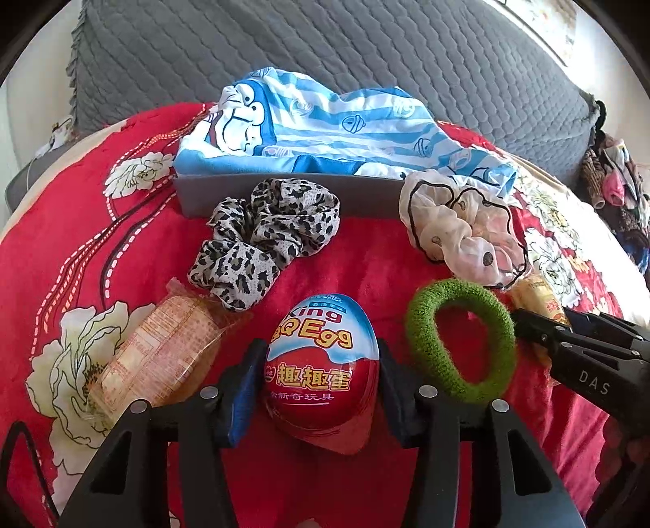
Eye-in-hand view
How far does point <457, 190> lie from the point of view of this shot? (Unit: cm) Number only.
15
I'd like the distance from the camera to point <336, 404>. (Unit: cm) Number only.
8
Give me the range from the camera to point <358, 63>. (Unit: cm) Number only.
43
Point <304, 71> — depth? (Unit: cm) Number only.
43
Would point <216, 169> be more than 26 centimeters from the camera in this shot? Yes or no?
No.
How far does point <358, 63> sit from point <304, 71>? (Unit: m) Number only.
0.13
